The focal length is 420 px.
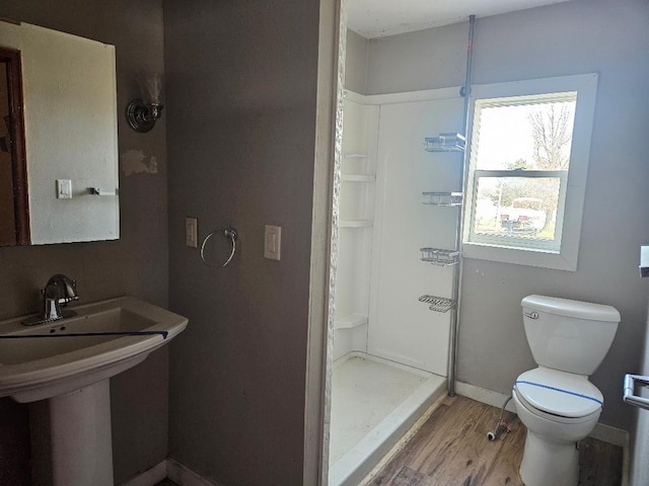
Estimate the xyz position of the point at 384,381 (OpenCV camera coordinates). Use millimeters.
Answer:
(396, 909, 2766)

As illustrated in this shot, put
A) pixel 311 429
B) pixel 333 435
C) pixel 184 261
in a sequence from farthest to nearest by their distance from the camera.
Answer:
pixel 333 435 > pixel 184 261 > pixel 311 429

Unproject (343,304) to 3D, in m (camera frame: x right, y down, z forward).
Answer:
(0.13, 0.44, 2.99)

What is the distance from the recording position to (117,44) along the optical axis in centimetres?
154

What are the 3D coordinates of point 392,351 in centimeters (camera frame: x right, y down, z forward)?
(49, 77, 299)

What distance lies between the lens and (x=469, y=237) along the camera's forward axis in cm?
266

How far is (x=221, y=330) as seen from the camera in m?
1.66

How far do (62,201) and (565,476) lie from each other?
233cm

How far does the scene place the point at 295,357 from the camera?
143cm

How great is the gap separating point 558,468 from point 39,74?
8.30 ft

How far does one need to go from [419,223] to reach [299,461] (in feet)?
5.64

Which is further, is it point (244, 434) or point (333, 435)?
point (333, 435)

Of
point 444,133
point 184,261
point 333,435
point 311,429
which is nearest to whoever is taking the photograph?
point 311,429

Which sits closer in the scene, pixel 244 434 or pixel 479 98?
pixel 244 434

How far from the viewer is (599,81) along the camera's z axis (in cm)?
213

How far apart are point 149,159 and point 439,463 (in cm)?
195

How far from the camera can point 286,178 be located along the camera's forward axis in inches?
54.5

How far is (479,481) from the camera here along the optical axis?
1.96 metres

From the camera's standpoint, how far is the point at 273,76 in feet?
4.57

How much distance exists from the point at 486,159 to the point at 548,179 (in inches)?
14.5

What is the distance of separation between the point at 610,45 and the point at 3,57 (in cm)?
257

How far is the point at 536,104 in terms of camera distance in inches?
94.7

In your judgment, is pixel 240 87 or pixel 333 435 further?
pixel 333 435
